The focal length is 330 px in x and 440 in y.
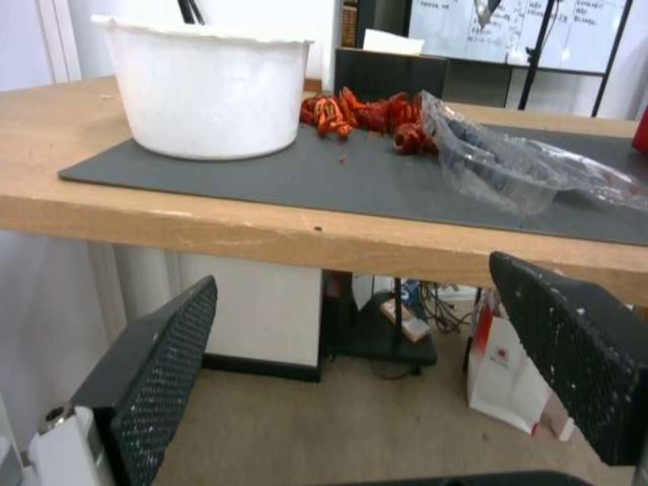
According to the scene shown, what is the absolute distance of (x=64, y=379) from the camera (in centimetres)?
93.7

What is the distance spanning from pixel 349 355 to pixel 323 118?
0.887 meters

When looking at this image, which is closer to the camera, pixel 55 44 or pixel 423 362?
pixel 55 44

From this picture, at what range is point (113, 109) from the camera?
0.484m

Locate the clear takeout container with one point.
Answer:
[487, 163]

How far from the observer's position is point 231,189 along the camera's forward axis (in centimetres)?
27.9

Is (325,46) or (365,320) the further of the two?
(365,320)

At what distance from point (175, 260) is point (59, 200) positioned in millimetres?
846

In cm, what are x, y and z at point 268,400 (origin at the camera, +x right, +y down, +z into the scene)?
(-17.9, 39.9, 111.4)

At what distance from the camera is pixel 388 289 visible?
141.0 centimetres

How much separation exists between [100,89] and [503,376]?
4.039 feet

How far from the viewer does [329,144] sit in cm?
41.2

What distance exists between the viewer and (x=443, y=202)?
0.287 metres

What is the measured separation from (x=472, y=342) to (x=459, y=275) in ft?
3.354

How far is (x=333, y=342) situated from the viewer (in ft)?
4.051

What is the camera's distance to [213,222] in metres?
0.235

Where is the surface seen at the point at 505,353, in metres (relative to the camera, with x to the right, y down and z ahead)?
(0.586, 0.261, 1.037)

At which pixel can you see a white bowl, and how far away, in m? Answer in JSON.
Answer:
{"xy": [205, 87], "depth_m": 0.293}

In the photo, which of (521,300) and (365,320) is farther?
(365,320)
